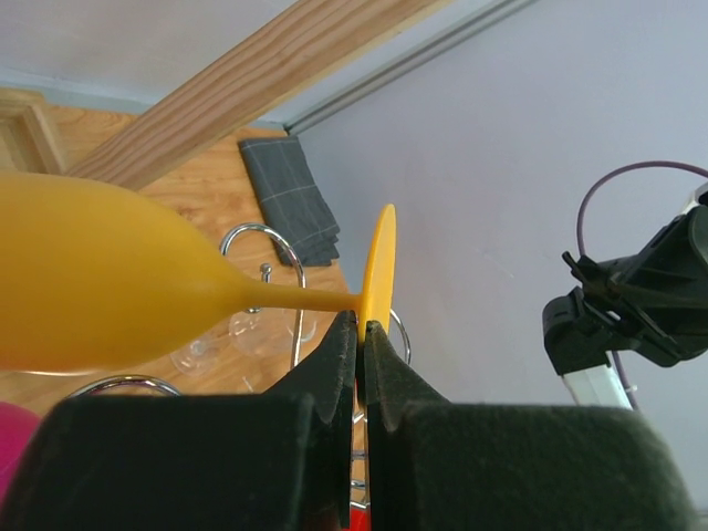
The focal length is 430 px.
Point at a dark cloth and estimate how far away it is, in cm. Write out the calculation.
Location: (295, 210)
Opposite edges: (262, 138), (321, 265)
Apparent span = √((321 - 262)² + (265 - 138)²) = 140 px
Actual span ≈ 26.5 cm
Distance = focal length · actual span / apparent span = 430 · 26.5 / 140 = 81.4 cm
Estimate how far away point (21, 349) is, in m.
0.13
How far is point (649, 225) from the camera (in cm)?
75.0
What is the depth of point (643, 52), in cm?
70.1
